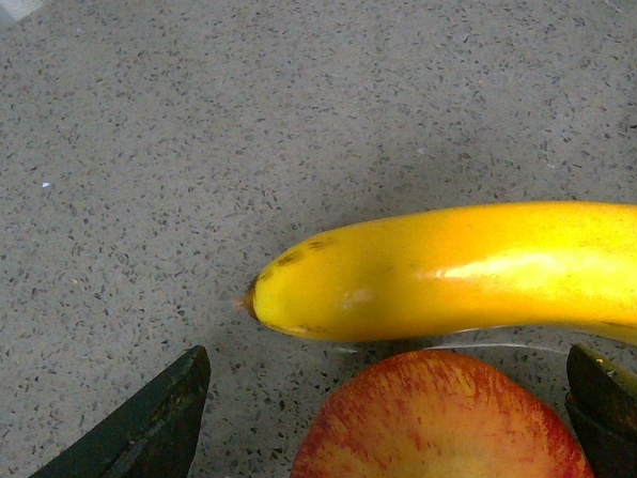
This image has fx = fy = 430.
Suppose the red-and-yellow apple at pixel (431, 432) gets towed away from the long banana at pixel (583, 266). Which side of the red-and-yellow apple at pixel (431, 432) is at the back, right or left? right
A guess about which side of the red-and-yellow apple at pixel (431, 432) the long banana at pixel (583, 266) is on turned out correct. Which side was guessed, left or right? right
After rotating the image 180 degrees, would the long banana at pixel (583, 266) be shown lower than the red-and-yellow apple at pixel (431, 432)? yes
